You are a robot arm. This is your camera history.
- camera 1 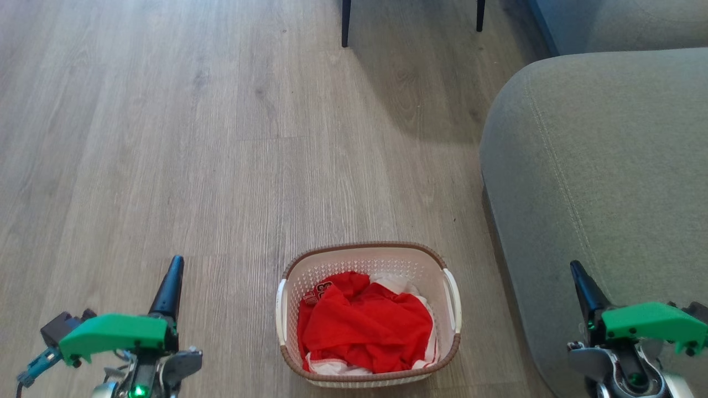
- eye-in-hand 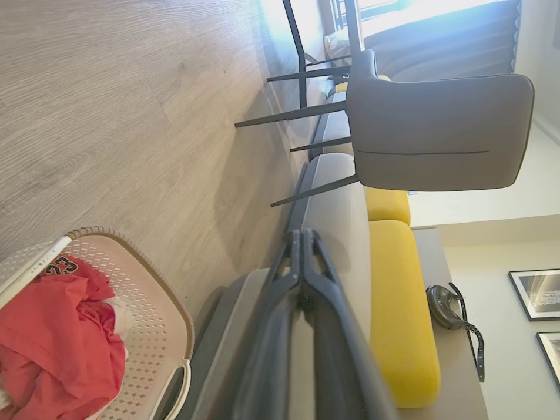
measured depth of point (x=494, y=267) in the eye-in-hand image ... 2272 mm
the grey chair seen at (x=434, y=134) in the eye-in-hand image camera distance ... 866 mm
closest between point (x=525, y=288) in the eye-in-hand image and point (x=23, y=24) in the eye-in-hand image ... point (x=23, y=24) in the eye-in-hand image
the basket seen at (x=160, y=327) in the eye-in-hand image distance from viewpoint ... 497 mm
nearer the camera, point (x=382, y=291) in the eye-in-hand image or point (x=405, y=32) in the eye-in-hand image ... point (x=382, y=291) in the eye-in-hand image
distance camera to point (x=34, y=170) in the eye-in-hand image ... 460 mm
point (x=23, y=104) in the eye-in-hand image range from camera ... 452 mm
